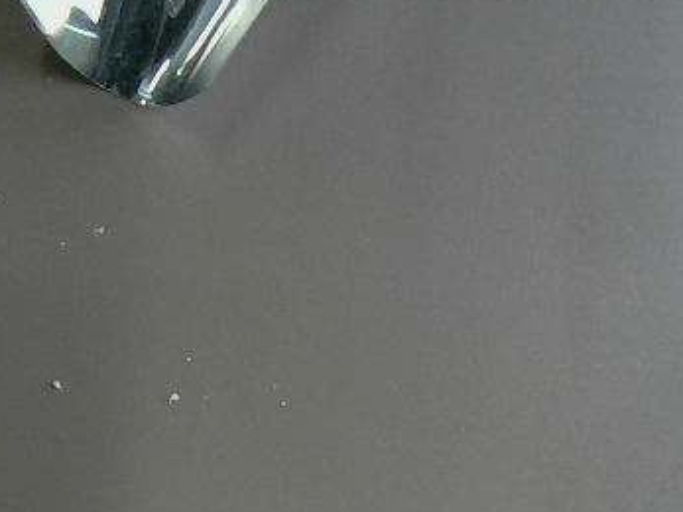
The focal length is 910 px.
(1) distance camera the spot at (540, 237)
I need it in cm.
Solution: Roughly 33.4 centimeters from the viewpoint.
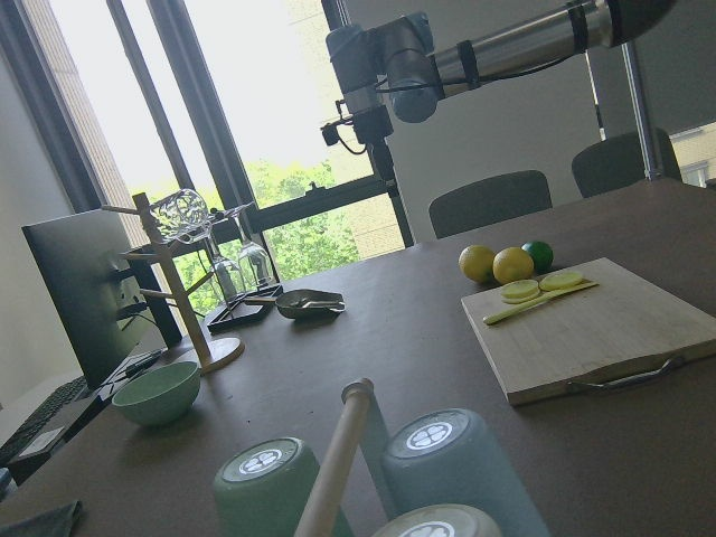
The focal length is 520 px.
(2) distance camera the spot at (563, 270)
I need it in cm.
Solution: Roughly 84.7 centimeters from the viewpoint.
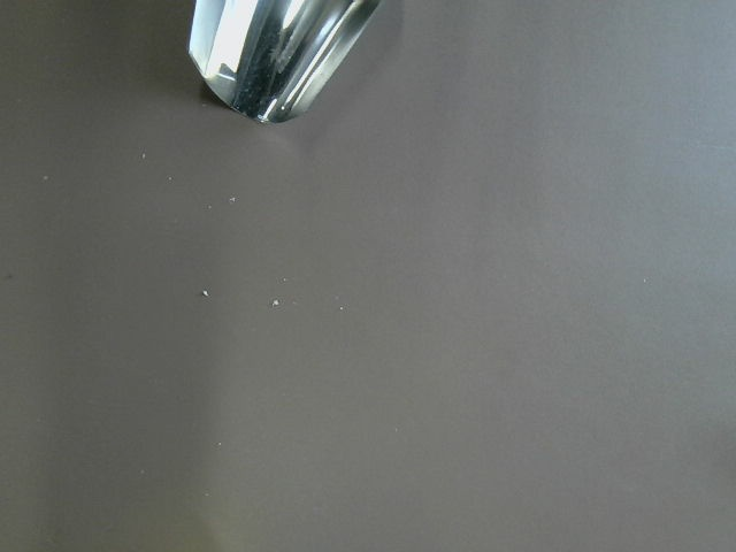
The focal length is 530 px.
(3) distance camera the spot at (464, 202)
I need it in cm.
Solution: Roughly 31.8 centimeters from the viewpoint.
